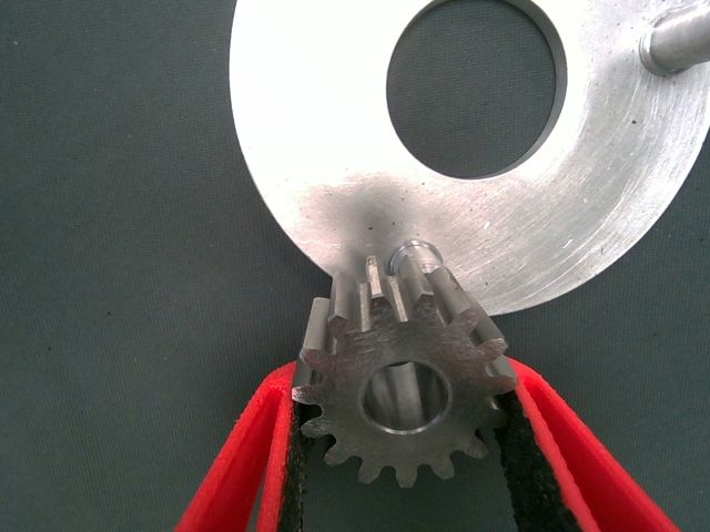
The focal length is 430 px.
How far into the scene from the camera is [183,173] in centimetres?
12.9

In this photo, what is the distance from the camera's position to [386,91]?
0.123m

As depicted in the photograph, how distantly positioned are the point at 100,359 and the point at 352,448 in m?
0.108

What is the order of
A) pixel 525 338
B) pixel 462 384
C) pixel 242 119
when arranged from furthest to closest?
pixel 525 338, pixel 242 119, pixel 462 384

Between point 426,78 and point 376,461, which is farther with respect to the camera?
point 426,78

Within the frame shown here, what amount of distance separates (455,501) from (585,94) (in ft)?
0.482

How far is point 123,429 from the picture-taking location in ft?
0.502

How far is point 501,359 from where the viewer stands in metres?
0.081

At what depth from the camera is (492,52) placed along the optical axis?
121 millimetres

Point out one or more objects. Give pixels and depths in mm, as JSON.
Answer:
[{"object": "shiny disc", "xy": [322, 165], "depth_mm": 122}, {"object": "planetary gear", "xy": [405, 388], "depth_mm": 84}]

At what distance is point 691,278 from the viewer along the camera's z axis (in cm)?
14.0

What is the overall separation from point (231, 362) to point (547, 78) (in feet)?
0.439

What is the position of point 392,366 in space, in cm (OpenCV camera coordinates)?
(0.7, 1.8, 8.5)

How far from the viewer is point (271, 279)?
0.454ft

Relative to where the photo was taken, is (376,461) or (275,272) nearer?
(376,461)

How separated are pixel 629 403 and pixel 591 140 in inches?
3.79

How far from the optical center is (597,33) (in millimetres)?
113

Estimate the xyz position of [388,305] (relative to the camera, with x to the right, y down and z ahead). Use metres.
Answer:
(0.005, 0.005, 0.072)
